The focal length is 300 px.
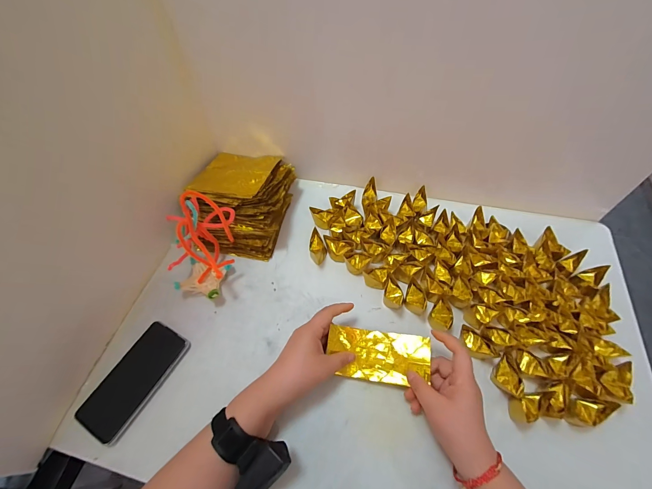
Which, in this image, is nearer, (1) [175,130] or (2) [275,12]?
(1) [175,130]

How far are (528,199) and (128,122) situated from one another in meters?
0.730

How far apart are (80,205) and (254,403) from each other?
1.005 ft

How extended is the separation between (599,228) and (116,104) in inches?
31.61

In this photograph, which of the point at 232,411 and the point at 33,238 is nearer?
the point at 33,238

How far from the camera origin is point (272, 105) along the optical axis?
0.635 m

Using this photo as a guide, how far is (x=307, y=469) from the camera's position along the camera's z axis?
38.9cm

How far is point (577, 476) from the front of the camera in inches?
14.53

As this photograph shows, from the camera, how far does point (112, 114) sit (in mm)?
366

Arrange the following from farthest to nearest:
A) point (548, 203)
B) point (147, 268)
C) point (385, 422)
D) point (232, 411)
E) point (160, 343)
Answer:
point (548, 203) > point (147, 268) > point (160, 343) > point (385, 422) > point (232, 411)

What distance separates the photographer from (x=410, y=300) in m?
0.486

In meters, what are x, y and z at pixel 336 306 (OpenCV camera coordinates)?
(0.015, 0.093, 0.443)

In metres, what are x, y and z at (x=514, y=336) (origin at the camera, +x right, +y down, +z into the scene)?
(0.277, 0.135, 0.436)

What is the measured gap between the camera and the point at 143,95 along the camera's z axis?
1.351ft

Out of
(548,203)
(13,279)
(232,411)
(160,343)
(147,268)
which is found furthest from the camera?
(548,203)

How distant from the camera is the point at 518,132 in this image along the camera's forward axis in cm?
59.8

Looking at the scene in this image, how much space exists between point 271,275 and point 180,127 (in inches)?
11.60

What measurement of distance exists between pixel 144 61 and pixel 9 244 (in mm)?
298

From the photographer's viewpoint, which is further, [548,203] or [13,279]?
[548,203]

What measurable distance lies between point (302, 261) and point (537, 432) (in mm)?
421

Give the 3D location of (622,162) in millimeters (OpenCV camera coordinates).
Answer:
(494, -136, 493)

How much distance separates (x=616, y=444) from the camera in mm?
384

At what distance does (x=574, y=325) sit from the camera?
1.460ft
